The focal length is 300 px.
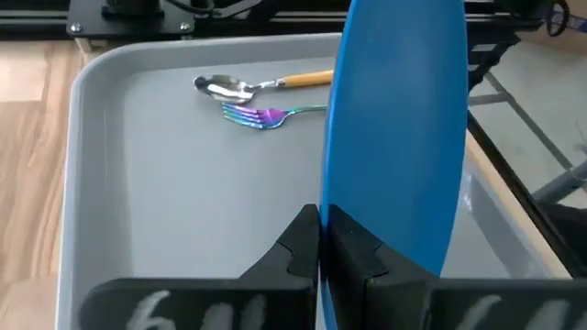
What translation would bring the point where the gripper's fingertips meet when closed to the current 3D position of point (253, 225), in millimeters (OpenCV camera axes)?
(-45, 30, 138)

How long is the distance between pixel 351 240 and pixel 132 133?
26.3 cm

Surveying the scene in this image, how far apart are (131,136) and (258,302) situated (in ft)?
0.927

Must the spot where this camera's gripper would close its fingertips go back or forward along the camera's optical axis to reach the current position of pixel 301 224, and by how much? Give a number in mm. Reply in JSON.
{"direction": "back", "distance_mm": 24}

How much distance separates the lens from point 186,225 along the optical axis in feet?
0.781

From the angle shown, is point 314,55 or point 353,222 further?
point 314,55

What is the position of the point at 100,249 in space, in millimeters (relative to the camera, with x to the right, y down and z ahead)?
(-140, 59, 211)

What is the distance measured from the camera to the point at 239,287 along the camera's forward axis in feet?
0.112

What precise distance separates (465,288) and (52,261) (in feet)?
0.880

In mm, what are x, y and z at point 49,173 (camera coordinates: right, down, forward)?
(-204, 5, 244)

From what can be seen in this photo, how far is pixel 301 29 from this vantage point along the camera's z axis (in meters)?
0.388

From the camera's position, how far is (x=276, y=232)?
248 mm

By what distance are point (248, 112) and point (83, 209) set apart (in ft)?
0.542

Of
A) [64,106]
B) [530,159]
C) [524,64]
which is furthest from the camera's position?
[524,64]

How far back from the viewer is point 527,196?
306 millimetres

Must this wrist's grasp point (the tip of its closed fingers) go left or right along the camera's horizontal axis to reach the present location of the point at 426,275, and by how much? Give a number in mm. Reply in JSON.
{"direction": "right", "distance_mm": 17}

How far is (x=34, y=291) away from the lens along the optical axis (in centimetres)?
20.0

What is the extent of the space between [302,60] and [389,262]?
33.9cm

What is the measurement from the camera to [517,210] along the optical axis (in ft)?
0.962

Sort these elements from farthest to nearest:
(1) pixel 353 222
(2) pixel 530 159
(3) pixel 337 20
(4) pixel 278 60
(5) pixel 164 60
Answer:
(2) pixel 530 159 → (3) pixel 337 20 → (4) pixel 278 60 → (5) pixel 164 60 → (1) pixel 353 222

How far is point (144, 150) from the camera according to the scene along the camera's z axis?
0.874 feet

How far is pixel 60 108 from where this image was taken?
0.278 meters

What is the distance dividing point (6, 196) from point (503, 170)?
464 millimetres

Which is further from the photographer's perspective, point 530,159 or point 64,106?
point 530,159

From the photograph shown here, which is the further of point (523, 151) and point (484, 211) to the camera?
point (523, 151)

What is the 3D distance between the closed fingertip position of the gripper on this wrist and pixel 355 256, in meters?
0.042

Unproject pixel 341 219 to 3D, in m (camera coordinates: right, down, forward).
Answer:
(0.014, 0.016, 0.090)
